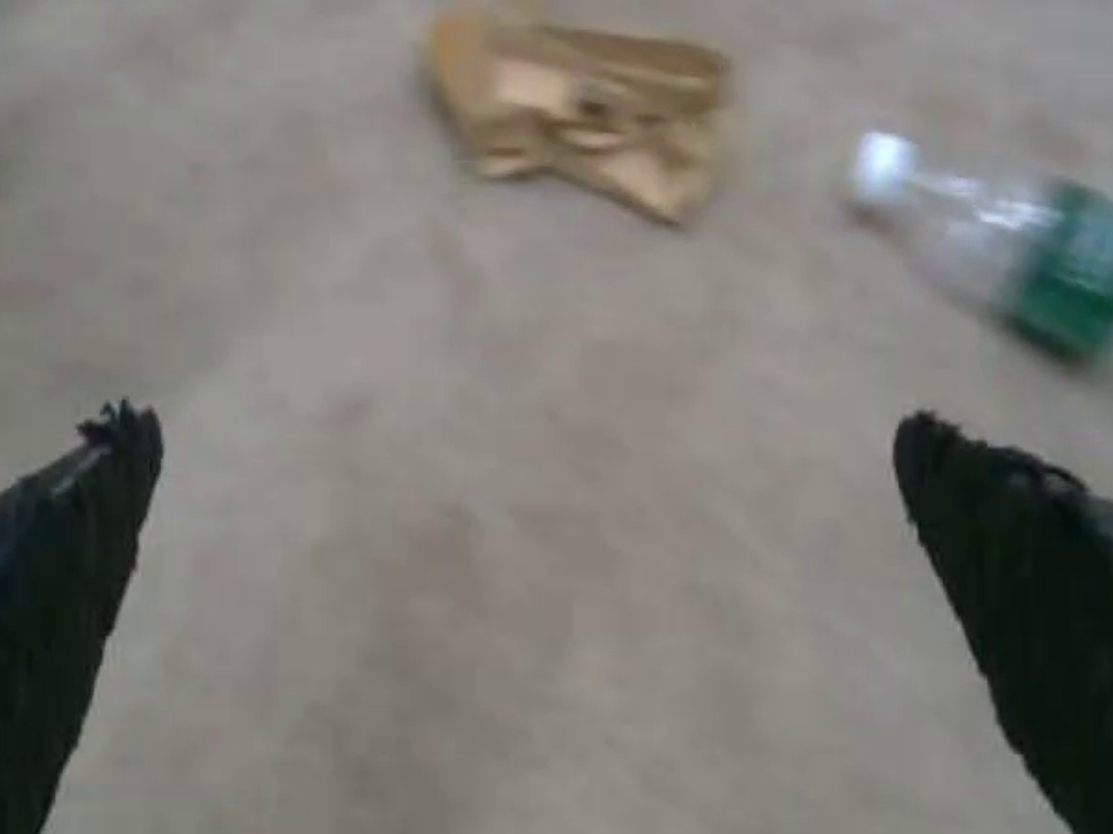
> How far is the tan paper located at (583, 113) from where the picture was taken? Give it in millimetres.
508
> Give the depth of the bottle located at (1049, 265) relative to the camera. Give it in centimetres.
46.7
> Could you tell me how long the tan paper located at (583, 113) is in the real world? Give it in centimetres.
16.6
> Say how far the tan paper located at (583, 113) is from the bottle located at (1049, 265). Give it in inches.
9.8
